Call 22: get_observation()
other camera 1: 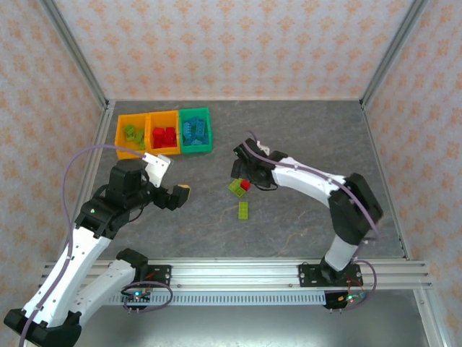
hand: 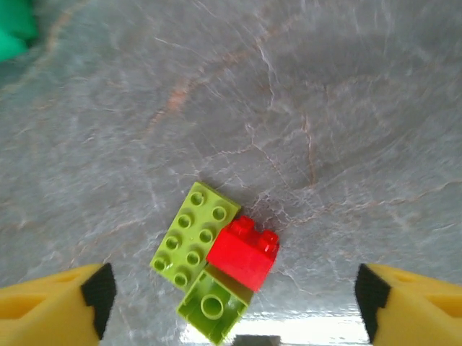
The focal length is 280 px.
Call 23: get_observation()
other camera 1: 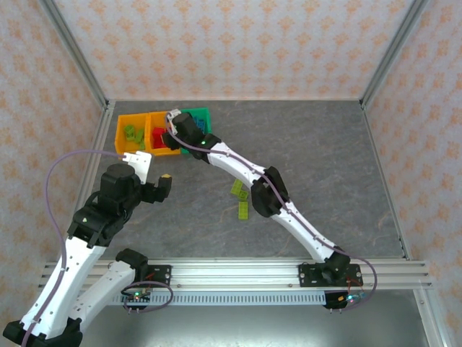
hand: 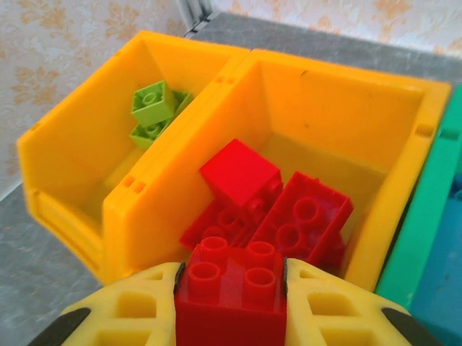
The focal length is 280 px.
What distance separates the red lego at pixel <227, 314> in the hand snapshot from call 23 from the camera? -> Close to 6.9 cm.
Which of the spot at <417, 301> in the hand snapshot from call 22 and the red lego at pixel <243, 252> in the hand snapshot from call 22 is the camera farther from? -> The red lego at pixel <243, 252> in the hand snapshot from call 22 is further away.
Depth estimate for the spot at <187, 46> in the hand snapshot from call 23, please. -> That's 22.2 cm.
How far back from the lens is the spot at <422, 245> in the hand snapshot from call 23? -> 10.3 cm.
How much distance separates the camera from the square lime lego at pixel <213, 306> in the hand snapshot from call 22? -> It's about 16.1 cm away.
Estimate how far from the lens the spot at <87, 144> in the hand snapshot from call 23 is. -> I'd say 24.0 cm.
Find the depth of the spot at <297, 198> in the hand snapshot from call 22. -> Roughly 16.7 cm from the viewpoint.
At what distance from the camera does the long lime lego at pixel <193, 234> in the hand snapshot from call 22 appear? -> Roughly 17.2 cm.
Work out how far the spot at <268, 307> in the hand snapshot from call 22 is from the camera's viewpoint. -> Looks like 17.2 cm.
